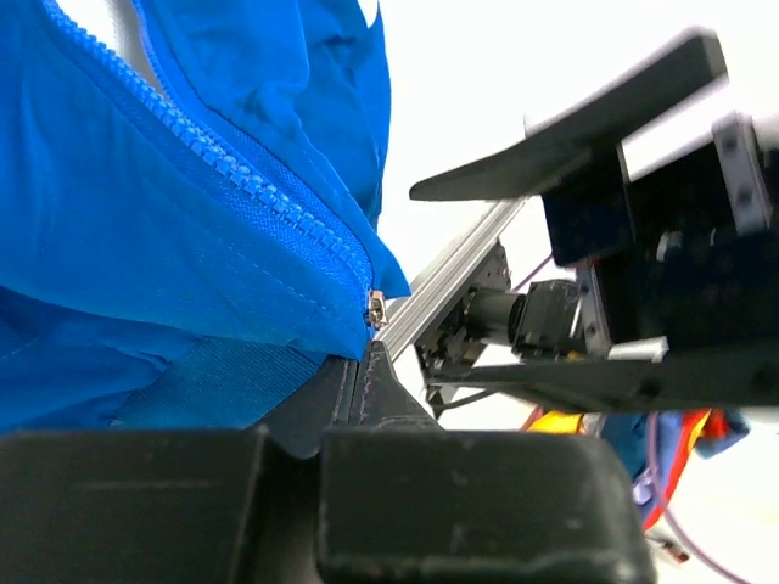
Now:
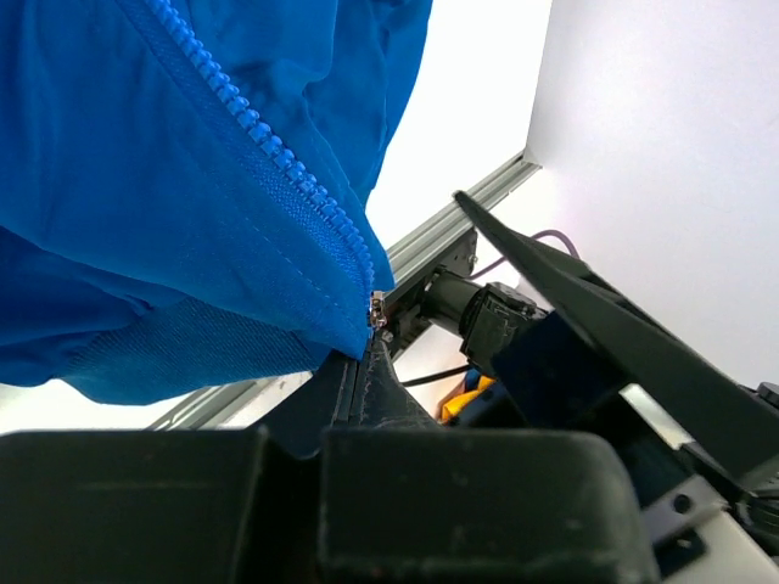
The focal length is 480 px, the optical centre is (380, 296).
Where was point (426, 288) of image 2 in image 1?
[466, 310]
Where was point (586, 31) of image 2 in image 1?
[551, 33]
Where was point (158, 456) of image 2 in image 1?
on the gripper
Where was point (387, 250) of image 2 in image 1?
[417, 277]
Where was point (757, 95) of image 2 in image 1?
[741, 32]
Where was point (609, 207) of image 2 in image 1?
hidden
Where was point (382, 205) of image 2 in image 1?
[399, 234]
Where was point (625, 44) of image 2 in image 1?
[592, 32]
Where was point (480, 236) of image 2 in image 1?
[509, 248]
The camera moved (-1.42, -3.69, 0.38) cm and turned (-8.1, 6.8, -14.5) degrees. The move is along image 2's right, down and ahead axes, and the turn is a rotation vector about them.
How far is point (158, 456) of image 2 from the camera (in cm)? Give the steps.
In image 1: it moves with the camera, so can't triangulate
Estimated depth ≈ 3.4 cm
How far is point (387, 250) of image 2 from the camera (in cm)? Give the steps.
In image 1: (417, 277)
Lens distortion: small
With the camera's turn undone = (417, 277) rotated by (8.1, -6.8, 14.5) degrees = (373, 212)
Disparity in y = 212 - 250 = -38 px
Pixels from centre = 212 - 296 = -84 px
Depth = (focal length × move down - pixels from centre × move ahead) / disparity = (480 × (-3.69) - (-84) × 0.38) / (-38) = (-1771.2 - (-31.92)) / (-38) = -1739.28 / (-38) = 45.8 cm
